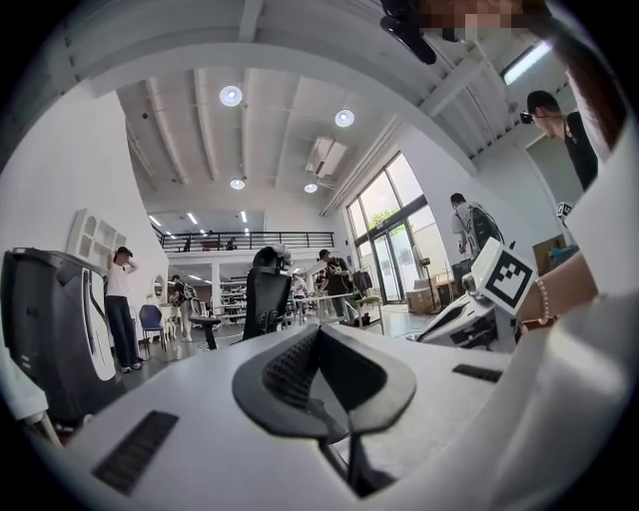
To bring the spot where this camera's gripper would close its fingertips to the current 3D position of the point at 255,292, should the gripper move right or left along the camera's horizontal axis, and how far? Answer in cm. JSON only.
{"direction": "left", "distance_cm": 35.6}

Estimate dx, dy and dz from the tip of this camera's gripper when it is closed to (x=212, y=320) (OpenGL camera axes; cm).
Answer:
(-63.6, -34.9, -63.4)

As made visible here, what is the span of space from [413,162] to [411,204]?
1.169 meters

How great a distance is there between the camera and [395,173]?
4.229m

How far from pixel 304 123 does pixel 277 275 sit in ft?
17.629

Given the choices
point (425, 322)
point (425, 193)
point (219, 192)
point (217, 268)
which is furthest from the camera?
point (219, 192)

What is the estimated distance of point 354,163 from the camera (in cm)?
500.0

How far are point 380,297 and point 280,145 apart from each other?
268.28 inches

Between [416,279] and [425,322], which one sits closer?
[425,322]

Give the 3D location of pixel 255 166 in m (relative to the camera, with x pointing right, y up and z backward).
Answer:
(-2.600, 3.621, -5.472)

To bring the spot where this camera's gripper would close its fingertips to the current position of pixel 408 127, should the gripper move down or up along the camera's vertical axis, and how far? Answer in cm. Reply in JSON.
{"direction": "up", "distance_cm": 365.3}

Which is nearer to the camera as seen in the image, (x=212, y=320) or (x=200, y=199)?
(x=212, y=320)

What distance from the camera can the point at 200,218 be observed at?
5.656 m

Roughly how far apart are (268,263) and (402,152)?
4.798 m

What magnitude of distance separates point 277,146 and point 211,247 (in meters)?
4.759

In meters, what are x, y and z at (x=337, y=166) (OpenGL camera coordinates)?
(0.819, 3.578, -5.636)

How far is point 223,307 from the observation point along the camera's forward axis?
15.940 feet

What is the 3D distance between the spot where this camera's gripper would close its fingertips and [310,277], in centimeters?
681.7

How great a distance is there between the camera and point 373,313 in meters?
3.988

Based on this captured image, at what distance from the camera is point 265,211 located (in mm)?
6377

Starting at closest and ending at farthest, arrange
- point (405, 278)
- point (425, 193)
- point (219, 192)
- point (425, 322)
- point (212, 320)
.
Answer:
point (212, 320)
point (425, 322)
point (425, 193)
point (405, 278)
point (219, 192)

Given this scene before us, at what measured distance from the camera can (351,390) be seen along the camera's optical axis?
0.071 m

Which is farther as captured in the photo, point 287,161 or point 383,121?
point 287,161

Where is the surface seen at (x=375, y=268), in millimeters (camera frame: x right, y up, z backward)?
(2154, -582, -5374)

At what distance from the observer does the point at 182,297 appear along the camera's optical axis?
8.961ft

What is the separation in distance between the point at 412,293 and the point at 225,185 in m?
8.025

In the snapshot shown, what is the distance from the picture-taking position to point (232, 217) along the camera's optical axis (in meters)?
6.213
